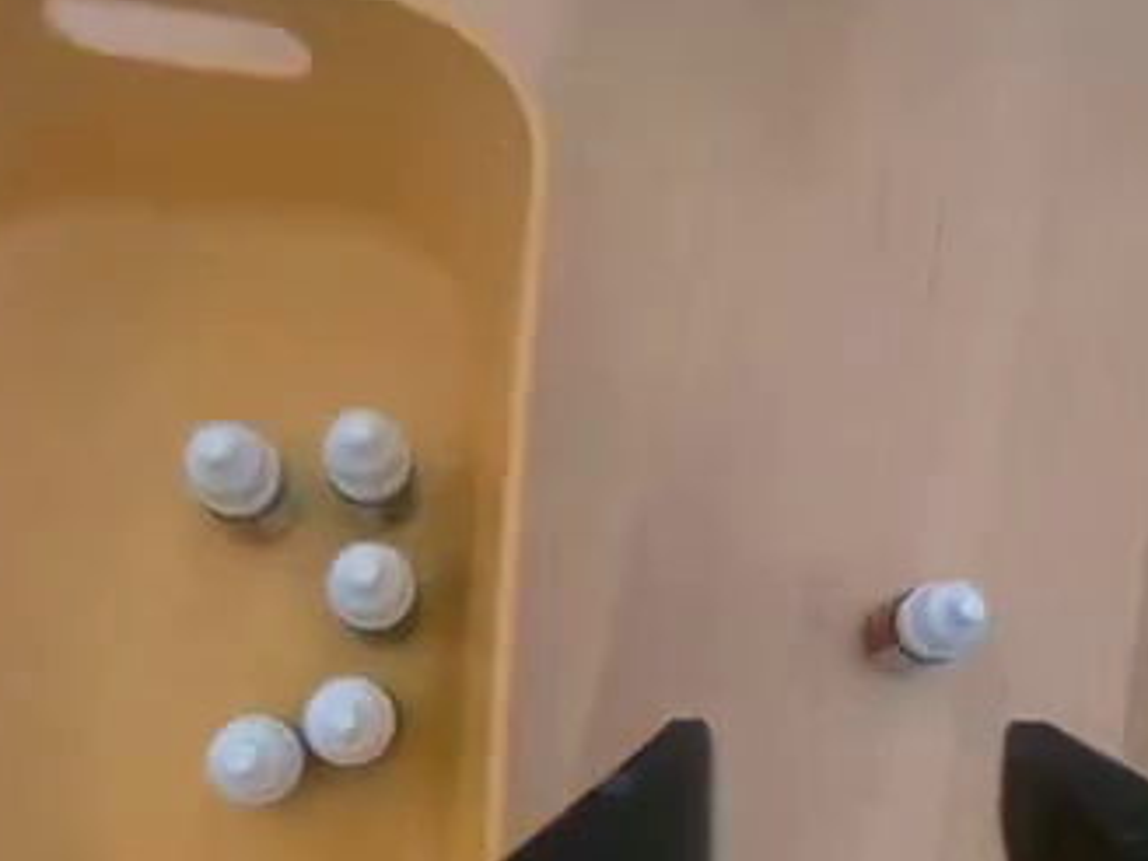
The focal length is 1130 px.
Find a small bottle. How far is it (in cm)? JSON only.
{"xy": [929, 624], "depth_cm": 25.7}
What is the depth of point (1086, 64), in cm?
33.8
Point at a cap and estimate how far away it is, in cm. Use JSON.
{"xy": [355, 708], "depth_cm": 22.9}
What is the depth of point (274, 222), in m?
0.271
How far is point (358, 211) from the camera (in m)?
0.271
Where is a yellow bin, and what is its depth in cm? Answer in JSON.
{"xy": [159, 183], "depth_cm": 26.2}
